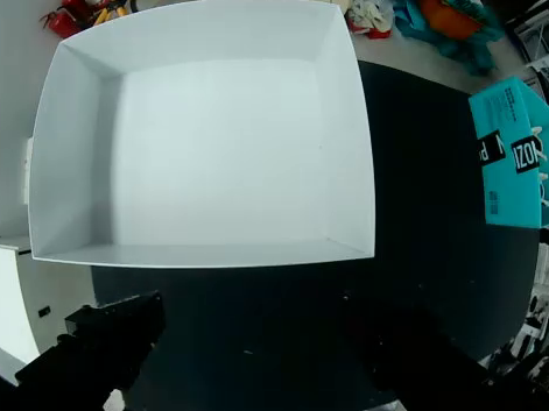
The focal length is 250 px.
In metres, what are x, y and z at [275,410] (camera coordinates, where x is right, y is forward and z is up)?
(0.014, 0.342, -0.381)

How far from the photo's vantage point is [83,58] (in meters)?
0.24

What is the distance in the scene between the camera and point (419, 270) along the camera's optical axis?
373 mm

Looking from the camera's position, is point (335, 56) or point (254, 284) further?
point (254, 284)

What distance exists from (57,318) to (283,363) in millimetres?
859

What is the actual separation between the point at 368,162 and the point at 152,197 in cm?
29.0

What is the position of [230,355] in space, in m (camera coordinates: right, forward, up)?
(-0.066, 0.336, -0.240)

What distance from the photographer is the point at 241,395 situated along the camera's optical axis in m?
0.34

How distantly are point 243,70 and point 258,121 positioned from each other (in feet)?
0.30

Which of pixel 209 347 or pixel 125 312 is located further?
pixel 209 347

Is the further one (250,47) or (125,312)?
(250,47)

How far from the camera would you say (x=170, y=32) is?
0.25m

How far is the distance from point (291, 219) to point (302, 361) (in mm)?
239

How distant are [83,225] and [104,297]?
0.13m

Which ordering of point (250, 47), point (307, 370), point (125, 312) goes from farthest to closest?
point (307, 370) > point (250, 47) > point (125, 312)

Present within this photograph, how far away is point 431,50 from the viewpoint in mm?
1170

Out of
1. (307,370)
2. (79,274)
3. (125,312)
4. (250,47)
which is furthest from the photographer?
(79,274)

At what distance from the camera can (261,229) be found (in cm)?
34.5

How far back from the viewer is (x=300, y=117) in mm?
353

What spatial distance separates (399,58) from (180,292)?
5.160ft

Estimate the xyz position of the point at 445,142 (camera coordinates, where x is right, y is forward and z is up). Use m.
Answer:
(0.337, 0.385, 0.123)

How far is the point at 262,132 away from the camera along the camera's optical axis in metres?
0.35

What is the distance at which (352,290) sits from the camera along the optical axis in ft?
1.18
